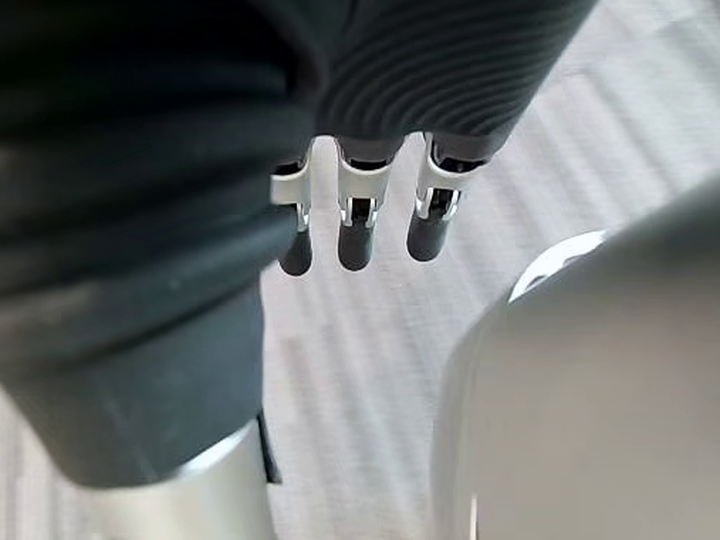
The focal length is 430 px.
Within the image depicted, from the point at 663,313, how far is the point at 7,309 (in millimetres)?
151

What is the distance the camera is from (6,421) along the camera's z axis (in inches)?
34.26

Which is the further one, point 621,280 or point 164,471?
point 621,280

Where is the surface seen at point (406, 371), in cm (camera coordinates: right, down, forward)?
(6.5, 14.3, 59.8)

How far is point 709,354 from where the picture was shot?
117mm

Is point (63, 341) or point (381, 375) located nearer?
point (63, 341)

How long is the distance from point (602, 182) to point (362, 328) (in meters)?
0.368

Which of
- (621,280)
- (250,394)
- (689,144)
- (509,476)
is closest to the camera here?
(250,394)

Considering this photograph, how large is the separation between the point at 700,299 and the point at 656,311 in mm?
10

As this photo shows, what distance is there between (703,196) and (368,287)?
0.523 metres

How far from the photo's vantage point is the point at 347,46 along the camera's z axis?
0.066 meters

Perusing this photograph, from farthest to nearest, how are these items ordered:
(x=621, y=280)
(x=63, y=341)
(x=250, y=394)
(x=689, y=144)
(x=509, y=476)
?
(x=689, y=144), (x=621, y=280), (x=509, y=476), (x=250, y=394), (x=63, y=341)

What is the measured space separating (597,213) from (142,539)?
2.053ft

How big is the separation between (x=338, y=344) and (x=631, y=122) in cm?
48.8

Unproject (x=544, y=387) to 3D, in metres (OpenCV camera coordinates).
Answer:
(0.060, 0.039, 0.144)

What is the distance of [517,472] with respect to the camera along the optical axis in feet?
0.425

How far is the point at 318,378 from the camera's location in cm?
64.2

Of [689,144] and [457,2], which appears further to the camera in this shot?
[689,144]

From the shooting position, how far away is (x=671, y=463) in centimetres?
11.2

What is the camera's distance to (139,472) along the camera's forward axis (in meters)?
0.057

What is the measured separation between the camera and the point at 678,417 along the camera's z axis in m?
0.115

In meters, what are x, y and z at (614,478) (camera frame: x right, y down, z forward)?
(0.069, 0.057, 0.119)

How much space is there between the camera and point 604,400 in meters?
0.128
